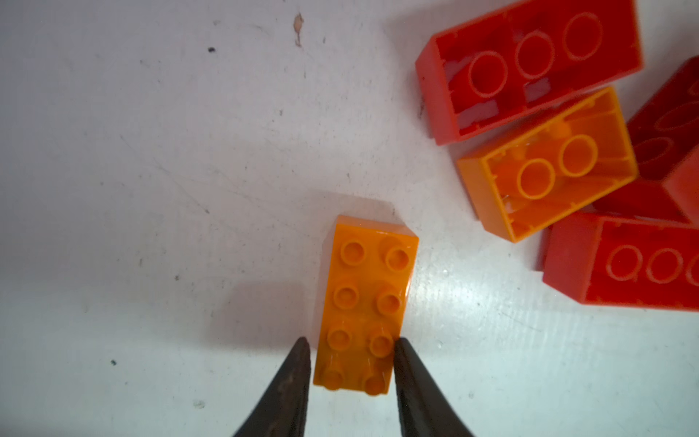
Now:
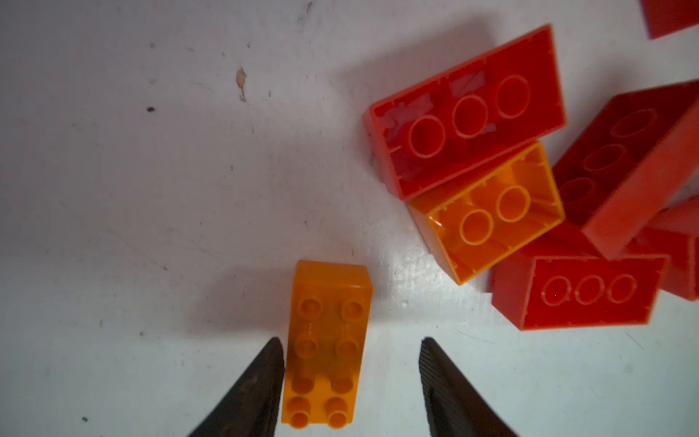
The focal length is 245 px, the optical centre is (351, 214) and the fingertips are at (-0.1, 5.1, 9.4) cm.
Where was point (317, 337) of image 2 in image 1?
[358, 287]
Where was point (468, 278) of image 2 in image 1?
[524, 236]
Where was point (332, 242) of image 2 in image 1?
[374, 198]
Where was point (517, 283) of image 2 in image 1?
[577, 250]
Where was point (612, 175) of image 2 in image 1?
[693, 131]
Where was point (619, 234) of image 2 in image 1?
out of view
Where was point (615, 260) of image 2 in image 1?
[696, 232]
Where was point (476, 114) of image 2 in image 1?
[541, 53]
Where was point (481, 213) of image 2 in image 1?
[541, 163]
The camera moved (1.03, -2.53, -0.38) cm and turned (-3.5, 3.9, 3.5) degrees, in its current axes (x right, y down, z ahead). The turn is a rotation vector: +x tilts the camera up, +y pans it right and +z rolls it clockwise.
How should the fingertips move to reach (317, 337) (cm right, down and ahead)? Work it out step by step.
In image 1: (358, 287)
Lens distortion: small
Without the rotation = (358, 287) rotated by (3.5, -3.9, -3.5) degrees = (345, 271)
Shift in y = 271 - 337 = -66 px
Pixels from centre = 271 - 214 = 57 px
Depth = (focal length * move down - pixels from centre * move ahead) / shift = (245 * (-2.53) - 57 * (-0.38)) / (-66) = (-619.85 - (-21.66)) / (-66) = -598.19 / (-66) = 9.1 cm
Right of the camera: about -1.3 cm
Down from the camera: about 4.3 cm
Offset = (right, down, depth) - fingertips = (-1.3, 4.3, 9.1) - (-0.1, 5.1, 9.4) = (-1.2, -0.8, -0.3) cm
Would the fingertips close on that exact spot? yes
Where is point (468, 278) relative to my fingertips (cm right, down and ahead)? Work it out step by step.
In image 1: (524, 236)
Lens distortion: small
Without the rotation = (524, 236) rotated by (3.5, -3.9, -3.5) degrees = (500, 211)
Shift in y = 211 - 278 = -67 px
Pixels from centre = 211 - 214 = -3 px
Depth = (focal length * move down - pixels from centre * move ahead) / shift = (245 * (-2.53) - (-3) * (-0.38)) / (-67) = (-619.85 - 1.14) / (-67) = -620.99 / (-67) = 9.3 cm
Right of the camera = (x - centre x) * depth / focal length = (468 - 351) * 9.3 / 245 = 4.4 cm
Down from the camera = (y - centre y) * depth / focal length = (278 - 214) * 9.3 / 245 = 2.4 cm
Offset = (right, down, depth) - fingertips = (4.4, 2.4, 9.3) - (-0.1, 5.1, 9.4) = (4.5, -2.7, -0.1) cm
Would the fingertips close on that exact spot? no
